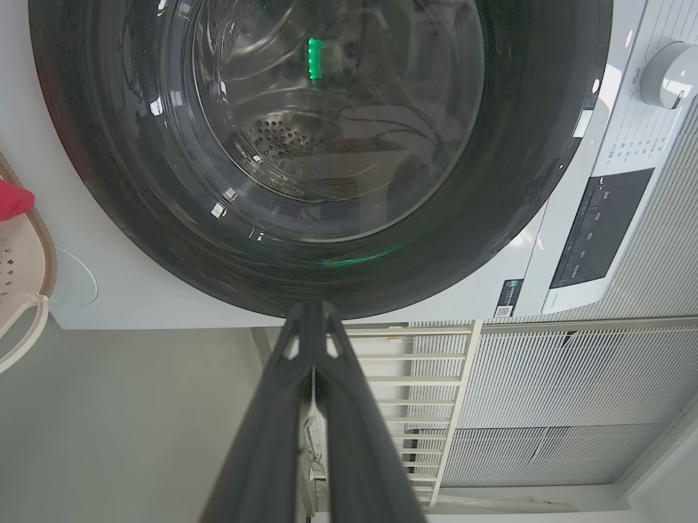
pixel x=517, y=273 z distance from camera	45.4 cm
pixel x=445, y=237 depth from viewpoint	38.4 cm
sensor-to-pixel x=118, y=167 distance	31.8 cm
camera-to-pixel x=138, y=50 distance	28.2 cm
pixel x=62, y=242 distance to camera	40.5 cm
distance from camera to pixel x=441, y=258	38.9 cm
